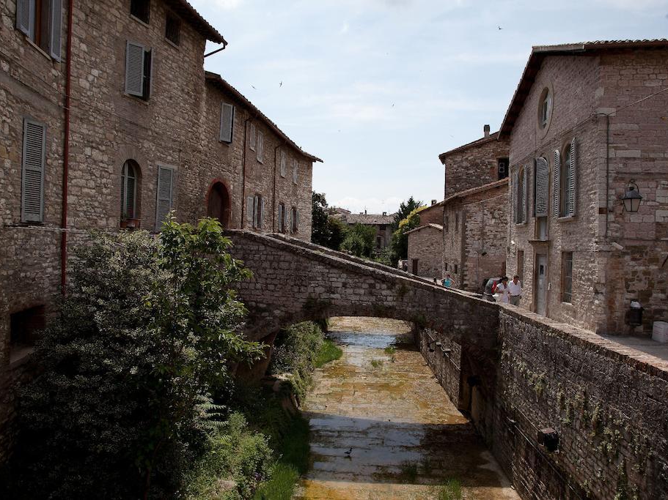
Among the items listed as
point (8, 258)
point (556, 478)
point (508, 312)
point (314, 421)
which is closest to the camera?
point (8, 258)

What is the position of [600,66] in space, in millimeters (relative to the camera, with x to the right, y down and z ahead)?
(6250, -4321, 12102)

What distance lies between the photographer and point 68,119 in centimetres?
923

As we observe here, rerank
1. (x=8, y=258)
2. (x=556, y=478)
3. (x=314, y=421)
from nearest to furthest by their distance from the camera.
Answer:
(x=8, y=258) < (x=556, y=478) < (x=314, y=421)

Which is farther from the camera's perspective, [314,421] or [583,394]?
[314,421]

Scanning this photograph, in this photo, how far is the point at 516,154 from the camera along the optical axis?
61.4ft

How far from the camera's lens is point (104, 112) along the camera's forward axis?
34.3 feet

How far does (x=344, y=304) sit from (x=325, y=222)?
29.4 m

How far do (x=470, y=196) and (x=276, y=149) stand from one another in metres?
9.72

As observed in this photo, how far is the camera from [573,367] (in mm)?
8553

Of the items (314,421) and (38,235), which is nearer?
(38,235)

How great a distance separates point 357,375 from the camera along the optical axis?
20.0 meters

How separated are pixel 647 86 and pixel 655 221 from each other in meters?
3.13

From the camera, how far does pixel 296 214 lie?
2767 centimetres

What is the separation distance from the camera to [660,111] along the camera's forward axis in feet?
39.0

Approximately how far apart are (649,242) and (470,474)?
6796 millimetres

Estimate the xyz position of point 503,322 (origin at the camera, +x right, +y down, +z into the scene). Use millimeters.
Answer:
(3936, 1688, 11991)

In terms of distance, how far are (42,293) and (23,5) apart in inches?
174

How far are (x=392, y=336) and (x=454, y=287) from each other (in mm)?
4782

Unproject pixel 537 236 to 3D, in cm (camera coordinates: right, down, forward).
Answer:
(640, -44, 1619)

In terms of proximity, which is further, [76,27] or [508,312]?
[508,312]

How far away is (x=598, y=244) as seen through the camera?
12.1 meters

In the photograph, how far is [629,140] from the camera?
1193 cm
